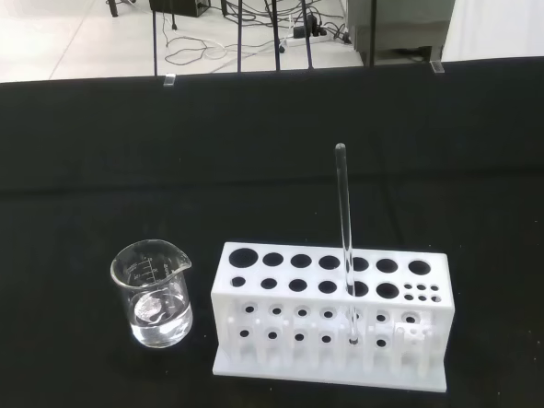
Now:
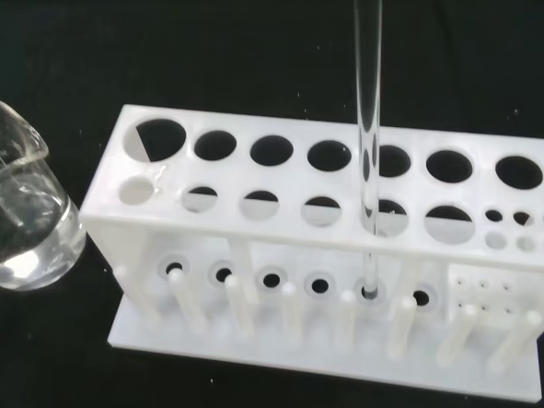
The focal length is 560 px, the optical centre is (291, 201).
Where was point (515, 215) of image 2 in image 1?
[418, 285]
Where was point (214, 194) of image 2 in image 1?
[275, 281]
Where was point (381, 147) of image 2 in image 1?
[353, 258]
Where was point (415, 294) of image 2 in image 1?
[378, 341]
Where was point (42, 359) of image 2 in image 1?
[175, 382]
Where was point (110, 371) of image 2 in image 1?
[214, 387]
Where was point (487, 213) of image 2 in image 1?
[404, 285]
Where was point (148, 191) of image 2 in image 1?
[242, 281]
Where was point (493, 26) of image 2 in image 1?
[416, 199]
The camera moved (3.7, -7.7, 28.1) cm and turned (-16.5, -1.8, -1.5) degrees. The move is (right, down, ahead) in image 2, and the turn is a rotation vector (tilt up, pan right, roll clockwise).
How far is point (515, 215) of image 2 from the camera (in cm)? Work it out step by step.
In image 1: (418, 285)
Lens distortion: small
With the camera's turn undone = (418, 285) rotated by (16.5, 1.8, 1.5) degrees = (436, 126)
Parallax in y = 126 − 215 = -89 px
Pixels from centre = 126 − 201 = -75 px
Depth = (focal length × move down − pixels from centre × move ahead) ÷ parallax = (560 × (-7.7) − (-75) × 28.1) ÷ (-89) = (-4312 − (-2107.5)) ÷ (-89) = -2204.5 ÷ (-89) = 24.8 cm
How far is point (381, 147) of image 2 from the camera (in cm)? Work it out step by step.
In image 1: (353, 258)
Lens distortion: small
With the camera's turn undone = (353, 258) rotated by (16.5, 1.8, 1.5) degrees = (372, 97)
Parallax in y = 97 − 147 = -50 px
Pixels from centre = 97 − 201 = -104 px
Depth = (focal length × move down − pixels from centre × move ahead) ÷ parallax = (560 × (-7.7) − (-104) × 28.1) ÷ (-50) = (-4312 − (-2922.4)) ÷ (-50) = -1389.6 ÷ (-50) = 27.8 cm
